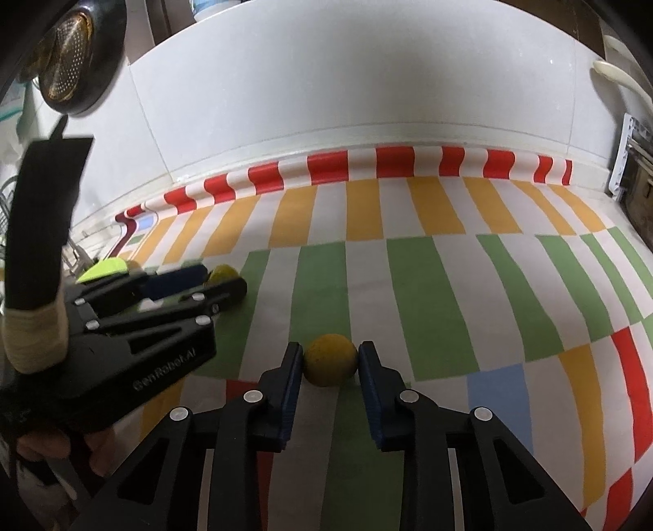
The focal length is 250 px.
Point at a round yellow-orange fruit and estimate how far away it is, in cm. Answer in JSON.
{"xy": [329, 359], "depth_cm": 10.4}
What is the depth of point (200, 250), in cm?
23.2
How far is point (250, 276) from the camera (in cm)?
19.3
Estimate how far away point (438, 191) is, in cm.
23.5
